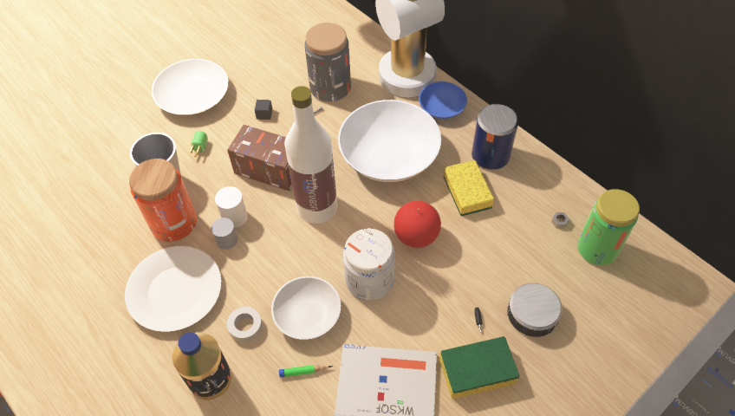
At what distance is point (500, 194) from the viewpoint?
129.7 cm

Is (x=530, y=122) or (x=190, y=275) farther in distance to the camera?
(x=530, y=122)

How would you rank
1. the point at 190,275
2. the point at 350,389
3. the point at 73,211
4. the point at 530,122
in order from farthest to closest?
the point at 530,122 → the point at 73,211 → the point at 190,275 → the point at 350,389

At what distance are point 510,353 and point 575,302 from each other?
0.536 feet

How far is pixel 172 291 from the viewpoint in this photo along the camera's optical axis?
1.19 m

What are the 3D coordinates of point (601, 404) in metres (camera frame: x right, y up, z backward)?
(0.361, -0.302, -1.074)

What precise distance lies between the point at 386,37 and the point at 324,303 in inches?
25.91

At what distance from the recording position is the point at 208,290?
1185 mm

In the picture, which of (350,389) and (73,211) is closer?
(350,389)

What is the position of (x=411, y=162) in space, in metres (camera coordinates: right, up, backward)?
(0.084, 0.087, -1.337)

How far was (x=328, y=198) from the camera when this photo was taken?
122.3 cm

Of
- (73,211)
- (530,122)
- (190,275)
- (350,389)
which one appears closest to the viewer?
(350,389)

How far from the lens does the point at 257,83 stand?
1.47 metres

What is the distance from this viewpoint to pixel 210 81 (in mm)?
1466

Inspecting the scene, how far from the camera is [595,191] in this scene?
1.30 meters

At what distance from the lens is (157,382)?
3.633 ft

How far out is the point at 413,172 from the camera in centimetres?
130.4

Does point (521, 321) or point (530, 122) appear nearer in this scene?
point (521, 321)

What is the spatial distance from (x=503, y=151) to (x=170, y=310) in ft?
2.14

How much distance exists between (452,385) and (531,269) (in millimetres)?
267

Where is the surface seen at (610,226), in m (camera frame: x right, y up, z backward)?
(0.387, -0.030, -1.111)

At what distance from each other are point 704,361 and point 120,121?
3.839ft

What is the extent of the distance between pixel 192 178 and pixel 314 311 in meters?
0.37
